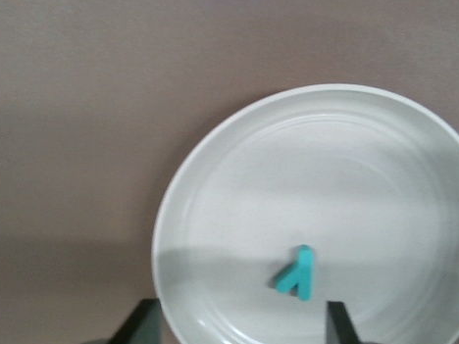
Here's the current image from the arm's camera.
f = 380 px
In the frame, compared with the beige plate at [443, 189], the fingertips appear lower.
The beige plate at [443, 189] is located 5.4 in from the end effector's fingertips.
